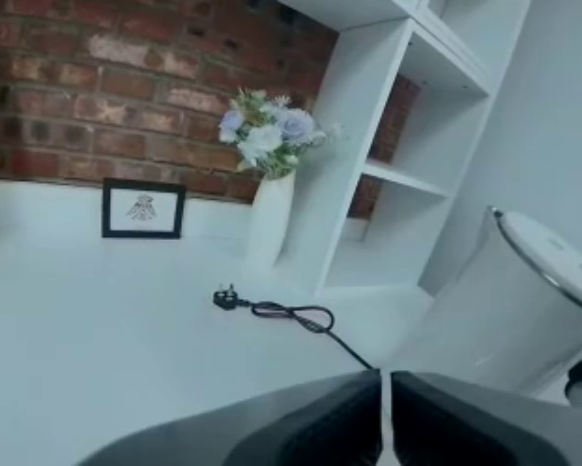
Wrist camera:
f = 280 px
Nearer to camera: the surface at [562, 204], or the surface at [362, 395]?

surface at [362, 395]

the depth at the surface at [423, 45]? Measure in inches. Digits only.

15.4

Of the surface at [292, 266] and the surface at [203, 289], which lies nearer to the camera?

surface at [203, 289]

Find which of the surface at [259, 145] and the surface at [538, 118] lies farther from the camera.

surface at [538, 118]

